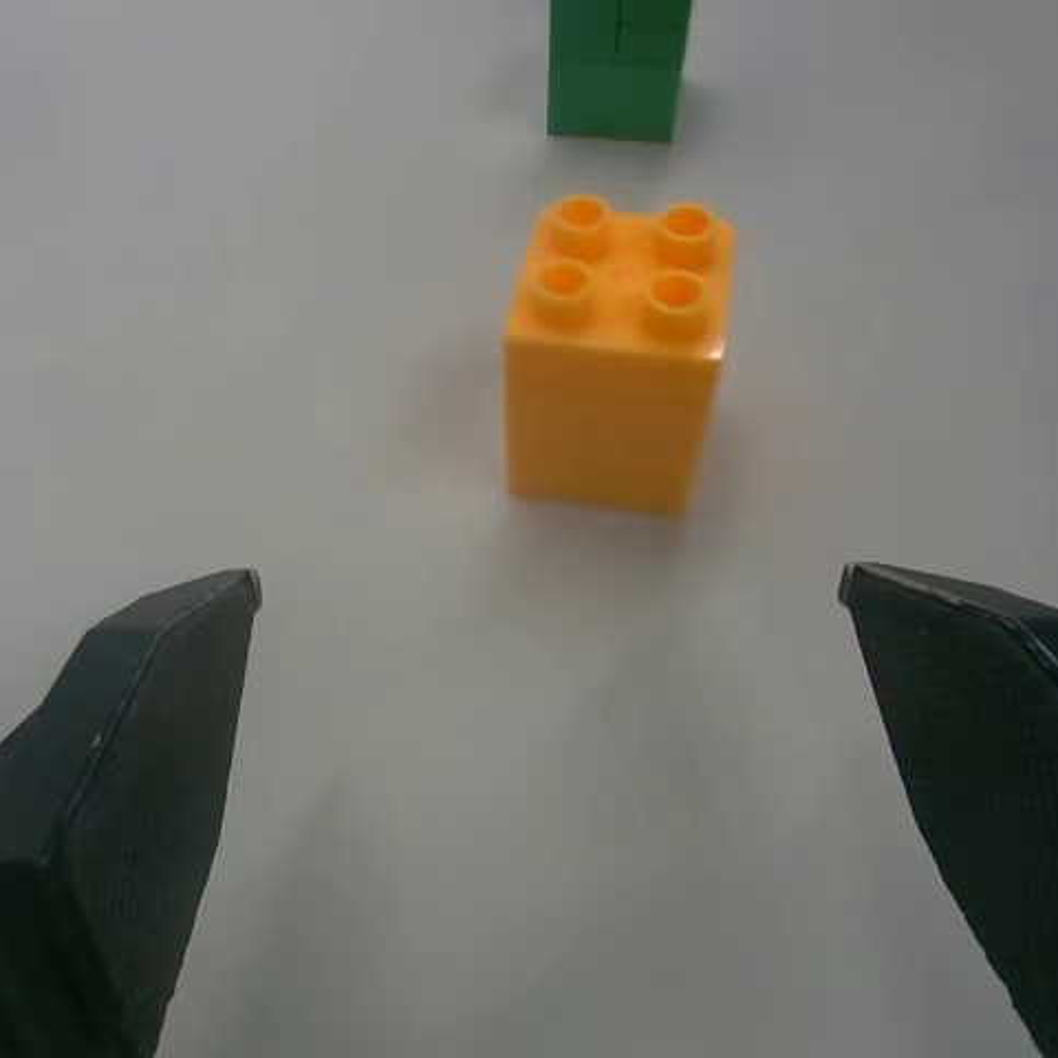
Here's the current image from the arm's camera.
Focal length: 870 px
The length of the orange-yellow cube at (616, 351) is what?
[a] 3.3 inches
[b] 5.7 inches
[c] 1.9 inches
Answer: c
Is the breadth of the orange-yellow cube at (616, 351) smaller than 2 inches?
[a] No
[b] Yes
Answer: b
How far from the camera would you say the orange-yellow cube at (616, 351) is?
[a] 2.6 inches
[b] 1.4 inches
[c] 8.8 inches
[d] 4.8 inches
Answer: d
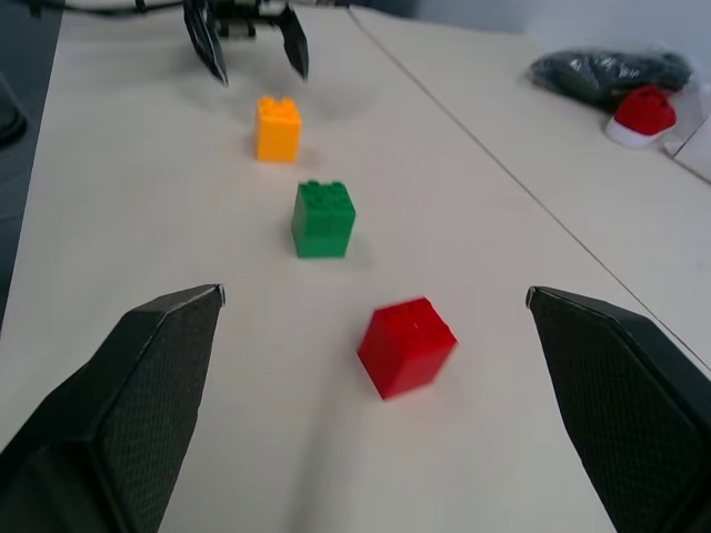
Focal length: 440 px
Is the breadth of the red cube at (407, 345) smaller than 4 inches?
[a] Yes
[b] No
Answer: a
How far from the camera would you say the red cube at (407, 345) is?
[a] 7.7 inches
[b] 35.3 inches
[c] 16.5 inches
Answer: a
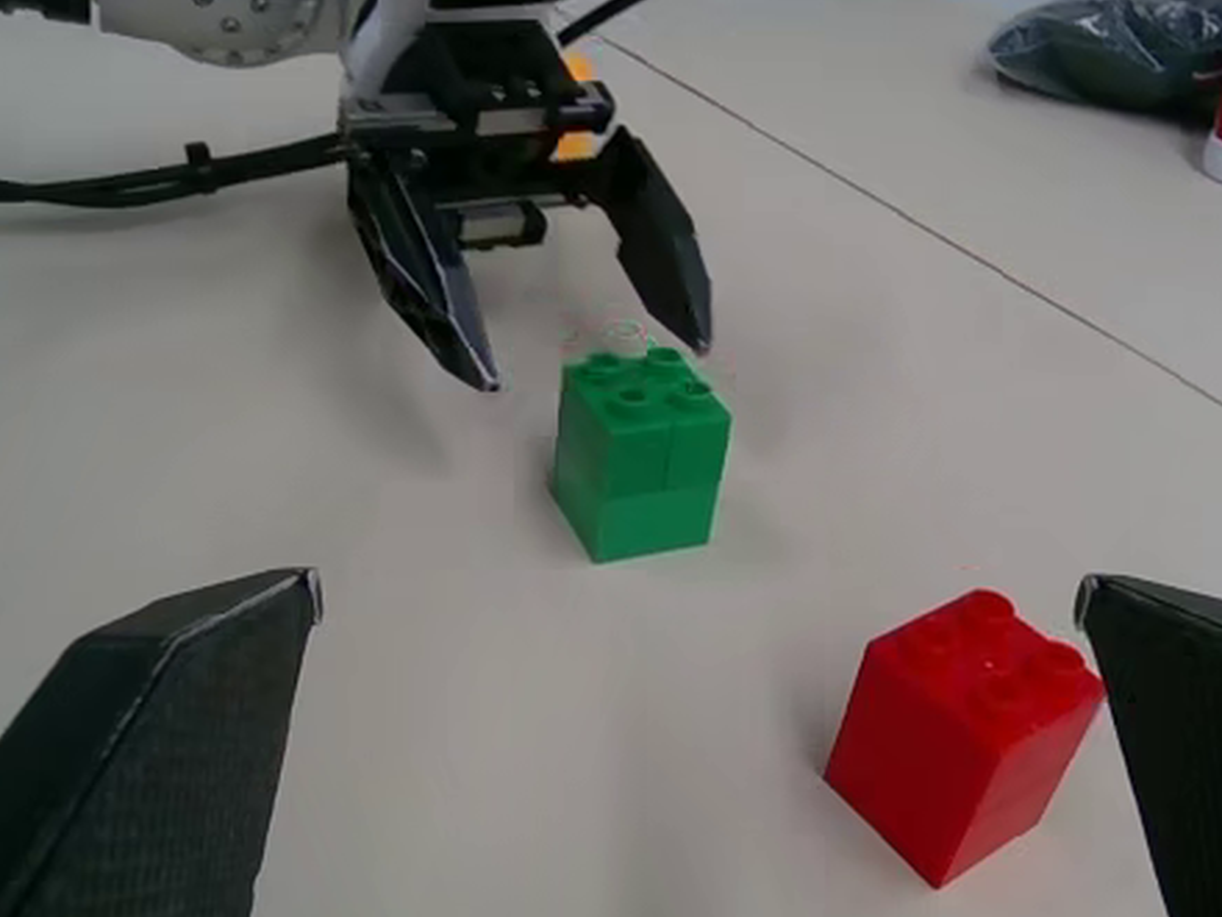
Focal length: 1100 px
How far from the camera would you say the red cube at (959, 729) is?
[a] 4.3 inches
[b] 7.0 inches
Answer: b
